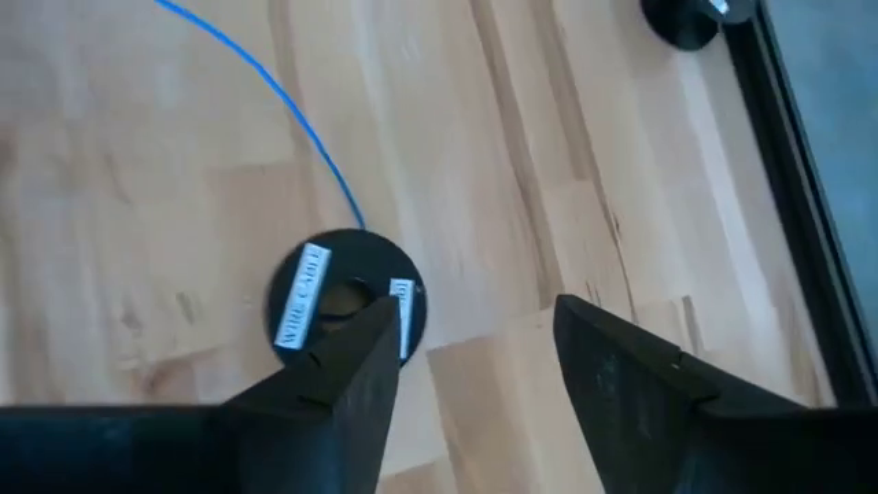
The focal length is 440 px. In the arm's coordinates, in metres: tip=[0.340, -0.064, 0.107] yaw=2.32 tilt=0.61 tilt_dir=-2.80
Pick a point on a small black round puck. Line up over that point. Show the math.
Small black round puck: at (350, 297)
Going straight down, the gripper lands at: (399, 323)
Offset right in the picture: about -0.023 m
Offset up in the picture: about 0.012 m
Picture right, in the arm's axes = (cos(yaw), sin(yaw)) = (cos(2.32), sin(2.32)) = (-0.681, 0.732)
Picture up, in the arm's axes = (-sin(yaw), cos(yaw)) = (-0.732, -0.681)
Move = offset right * picture right + offset up * picture up = -0.023 * (-0.681, 0.732) + 0.012 * (-0.732, -0.681) = (0.007, -0.025) m
Target = tip + move = (0.340, -0.064) + (0.007, -0.025) = (0.347, -0.089) m
Distance to move = sqrt(0.007^2 + (-0.025)^2) = 0.026 m
Lined up to begin with (within 0.02 m)? 0.026 >= 0.02, so no
